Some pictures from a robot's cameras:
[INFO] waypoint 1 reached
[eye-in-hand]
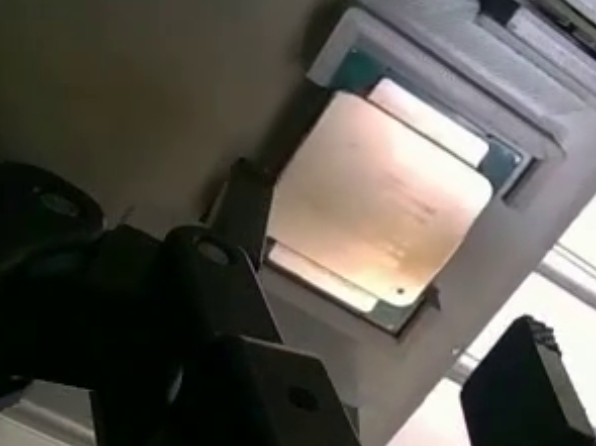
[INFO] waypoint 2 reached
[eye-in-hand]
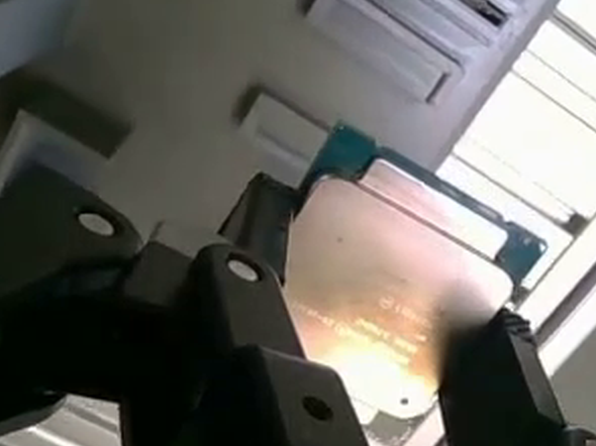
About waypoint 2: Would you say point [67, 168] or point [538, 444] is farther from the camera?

point [67, 168]

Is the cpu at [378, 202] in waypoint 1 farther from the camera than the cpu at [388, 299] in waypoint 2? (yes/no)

Yes

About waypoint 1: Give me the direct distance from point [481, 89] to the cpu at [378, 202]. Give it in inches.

1.4

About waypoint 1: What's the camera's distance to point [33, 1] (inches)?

7.0

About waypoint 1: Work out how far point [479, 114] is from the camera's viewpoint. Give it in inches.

6.8

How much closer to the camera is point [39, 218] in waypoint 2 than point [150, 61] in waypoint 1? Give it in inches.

3.1

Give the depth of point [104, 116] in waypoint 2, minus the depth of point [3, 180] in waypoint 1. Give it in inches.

8.1

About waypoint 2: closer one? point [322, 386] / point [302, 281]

point [322, 386]

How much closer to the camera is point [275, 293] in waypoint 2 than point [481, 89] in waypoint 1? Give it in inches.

2.9

